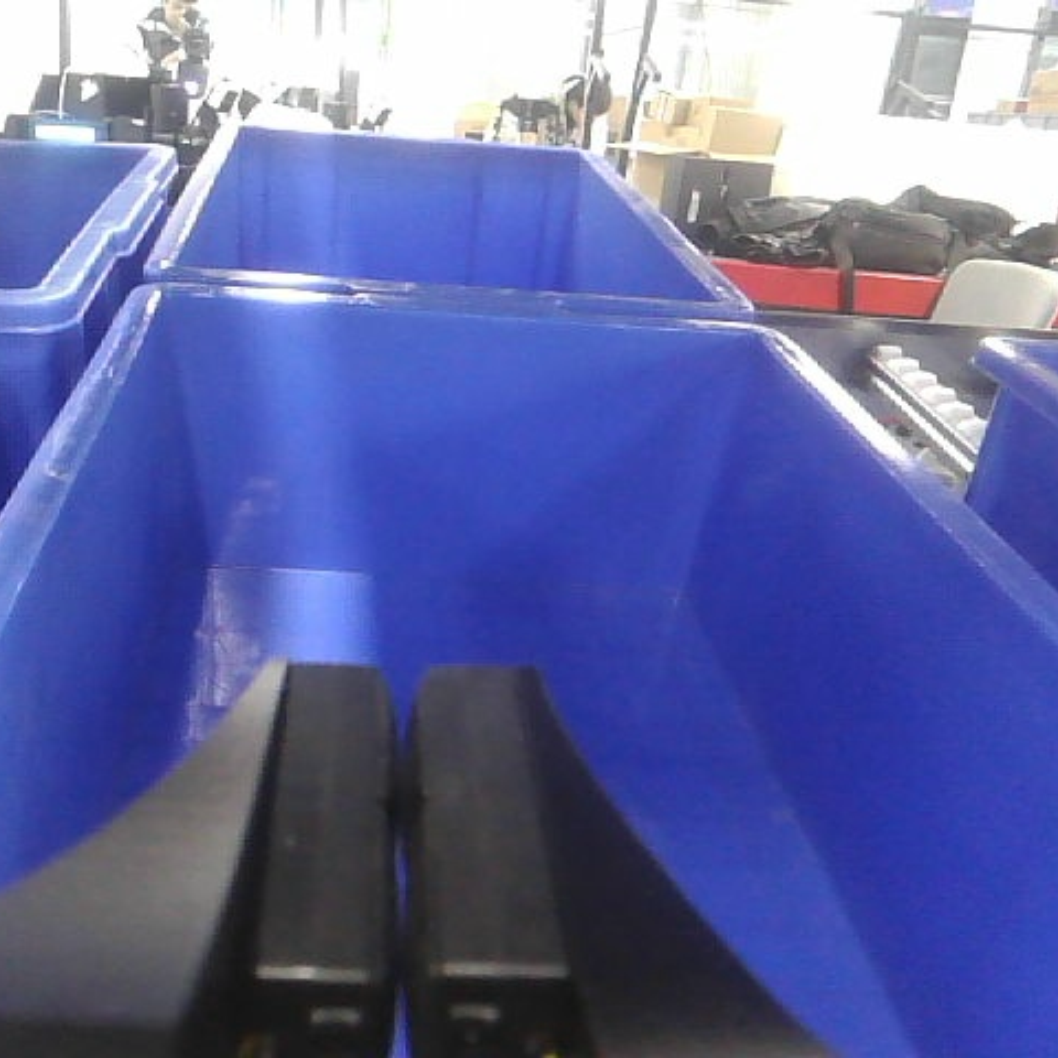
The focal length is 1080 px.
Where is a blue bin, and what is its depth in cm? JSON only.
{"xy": [479, 225], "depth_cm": 101.1}
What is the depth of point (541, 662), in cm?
58.6
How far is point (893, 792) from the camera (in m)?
0.423
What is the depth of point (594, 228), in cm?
92.8
